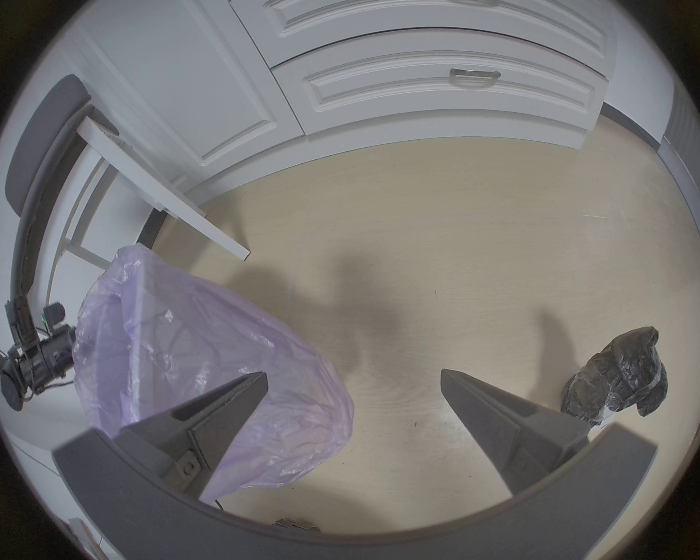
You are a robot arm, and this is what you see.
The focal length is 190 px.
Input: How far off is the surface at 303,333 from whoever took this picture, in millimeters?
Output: About 303 mm.
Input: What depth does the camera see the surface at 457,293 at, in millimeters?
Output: About 252 mm.
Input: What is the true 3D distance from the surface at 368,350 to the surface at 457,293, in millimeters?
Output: About 155 mm.
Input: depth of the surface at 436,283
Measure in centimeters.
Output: About 26.7 cm.
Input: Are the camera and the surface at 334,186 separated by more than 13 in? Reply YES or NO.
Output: YES.
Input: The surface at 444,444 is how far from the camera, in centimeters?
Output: About 18.3 cm.
